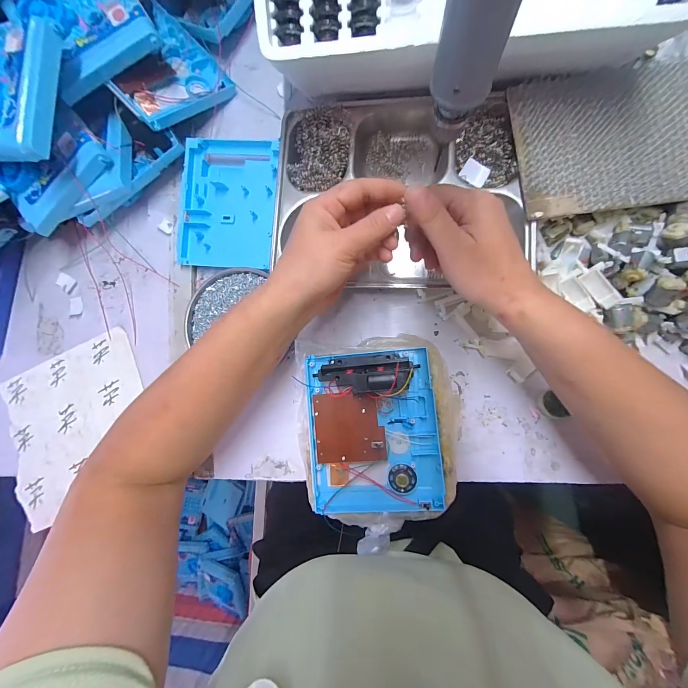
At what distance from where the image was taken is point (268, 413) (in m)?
0.388

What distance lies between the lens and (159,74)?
1.270 ft

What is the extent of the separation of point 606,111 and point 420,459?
400mm

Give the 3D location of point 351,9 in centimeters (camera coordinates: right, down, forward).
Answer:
(0.6, -28.2, 26.2)

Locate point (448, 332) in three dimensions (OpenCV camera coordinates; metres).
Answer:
(0.121, -0.014, 0.360)

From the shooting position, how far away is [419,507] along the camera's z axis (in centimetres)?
31.1

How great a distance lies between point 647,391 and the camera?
21.5cm

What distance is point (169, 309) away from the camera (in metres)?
0.408

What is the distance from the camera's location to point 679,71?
0.313 metres

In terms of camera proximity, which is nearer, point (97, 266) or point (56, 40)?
point (56, 40)

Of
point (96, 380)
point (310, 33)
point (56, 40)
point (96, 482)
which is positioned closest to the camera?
point (96, 482)

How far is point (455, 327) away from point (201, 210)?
1.153ft

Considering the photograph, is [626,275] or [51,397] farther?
[51,397]

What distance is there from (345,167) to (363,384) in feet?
0.824

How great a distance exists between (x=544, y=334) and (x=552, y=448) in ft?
0.575

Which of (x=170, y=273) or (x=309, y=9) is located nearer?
(x=309, y=9)

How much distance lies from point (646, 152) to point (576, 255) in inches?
4.54

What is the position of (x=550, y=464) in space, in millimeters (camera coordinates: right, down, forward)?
(221, 129, 332)

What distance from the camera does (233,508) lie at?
93.7 centimetres

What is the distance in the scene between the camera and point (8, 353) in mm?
445

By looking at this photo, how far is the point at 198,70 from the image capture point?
0.409 meters

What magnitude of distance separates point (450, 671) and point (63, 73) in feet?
2.081

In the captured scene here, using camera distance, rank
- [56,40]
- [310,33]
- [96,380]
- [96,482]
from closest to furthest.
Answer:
[96,482] < [310,33] < [56,40] < [96,380]
